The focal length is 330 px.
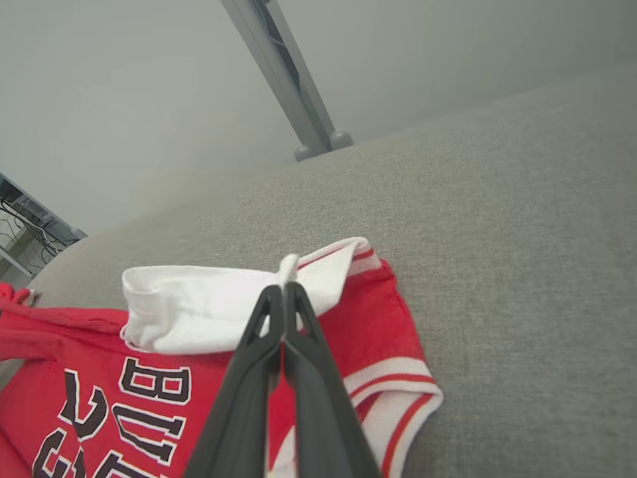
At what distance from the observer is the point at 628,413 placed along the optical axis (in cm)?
11.2

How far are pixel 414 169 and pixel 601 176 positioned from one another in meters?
0.106

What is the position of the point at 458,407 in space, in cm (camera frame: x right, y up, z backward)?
(5.5, -6.7, -13.1)

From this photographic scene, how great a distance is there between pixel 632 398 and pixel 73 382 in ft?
1.107

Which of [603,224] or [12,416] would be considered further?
[12,416]

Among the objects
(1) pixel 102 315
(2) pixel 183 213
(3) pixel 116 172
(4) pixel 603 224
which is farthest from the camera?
(3) pixel 116 172

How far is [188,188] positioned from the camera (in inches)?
32.06

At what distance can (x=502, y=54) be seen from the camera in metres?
0.487

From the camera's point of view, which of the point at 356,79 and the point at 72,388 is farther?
the point at 356,79

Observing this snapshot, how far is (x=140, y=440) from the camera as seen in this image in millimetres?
175

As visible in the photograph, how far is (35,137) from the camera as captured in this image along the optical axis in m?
0.782

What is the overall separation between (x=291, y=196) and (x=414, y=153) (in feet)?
0.356

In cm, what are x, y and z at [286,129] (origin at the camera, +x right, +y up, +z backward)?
(-6.2, 20.7, -63.9)

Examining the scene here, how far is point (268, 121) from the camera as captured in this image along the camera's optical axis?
0.631 metres

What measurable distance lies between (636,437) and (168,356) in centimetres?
23.1

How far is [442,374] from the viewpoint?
14.2 cm

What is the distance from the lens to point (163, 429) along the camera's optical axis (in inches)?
6.88

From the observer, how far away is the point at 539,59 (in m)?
0.482

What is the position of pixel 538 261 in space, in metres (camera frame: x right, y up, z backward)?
(0.102, -0.011, -0.163)

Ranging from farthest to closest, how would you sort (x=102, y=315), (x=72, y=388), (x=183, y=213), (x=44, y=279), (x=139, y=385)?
(x=44, y=279), (x=183, y=213), (x=102, y=315), (x=72, y=388), (x=139, y=385)

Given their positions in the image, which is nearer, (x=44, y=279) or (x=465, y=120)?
(x=465, y=120)

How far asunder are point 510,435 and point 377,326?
64mm

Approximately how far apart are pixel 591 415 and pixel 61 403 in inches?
13.04
